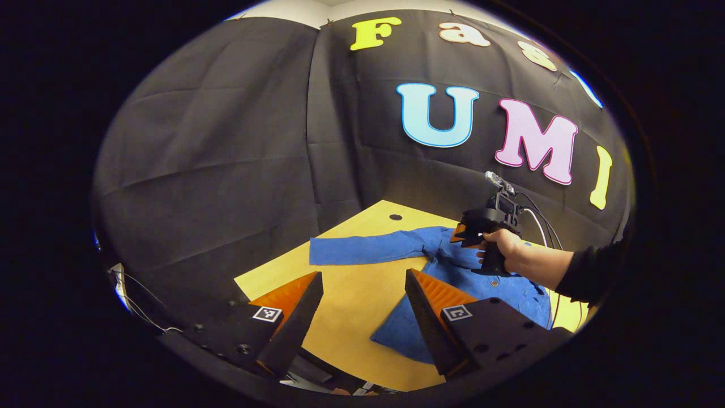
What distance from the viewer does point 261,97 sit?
21.62 inches

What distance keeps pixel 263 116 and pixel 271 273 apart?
27.67 inches

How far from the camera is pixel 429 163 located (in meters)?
0.732

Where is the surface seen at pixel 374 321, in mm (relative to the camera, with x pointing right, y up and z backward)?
(26, -266, -306)

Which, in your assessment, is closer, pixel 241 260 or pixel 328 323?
pixel 328 323

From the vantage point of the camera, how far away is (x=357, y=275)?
0.437 m

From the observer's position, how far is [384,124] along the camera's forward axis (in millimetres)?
743

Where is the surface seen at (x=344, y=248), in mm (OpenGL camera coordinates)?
(-55, -140, -542)

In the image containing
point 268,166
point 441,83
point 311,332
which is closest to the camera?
point 311,332

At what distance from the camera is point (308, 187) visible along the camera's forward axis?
36.06 inches

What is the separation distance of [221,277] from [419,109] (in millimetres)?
1288

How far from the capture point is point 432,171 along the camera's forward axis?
741mm

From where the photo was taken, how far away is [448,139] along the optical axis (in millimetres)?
616

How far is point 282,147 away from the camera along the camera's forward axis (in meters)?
0.735

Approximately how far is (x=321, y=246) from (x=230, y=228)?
1.602ft

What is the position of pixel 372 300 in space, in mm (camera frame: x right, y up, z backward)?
(23, -234, -359)

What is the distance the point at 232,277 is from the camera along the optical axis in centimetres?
70.3

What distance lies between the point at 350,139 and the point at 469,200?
665mm

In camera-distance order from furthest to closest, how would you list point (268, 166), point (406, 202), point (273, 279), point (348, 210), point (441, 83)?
point (348, 210), point (406, 202), point (268, 166), point (441, 83), point (273, 279)

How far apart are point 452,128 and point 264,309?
77.8 cm

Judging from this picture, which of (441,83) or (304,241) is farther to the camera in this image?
(304,241)

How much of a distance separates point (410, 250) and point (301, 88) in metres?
0.922

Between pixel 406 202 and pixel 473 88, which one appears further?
pixel 406 202
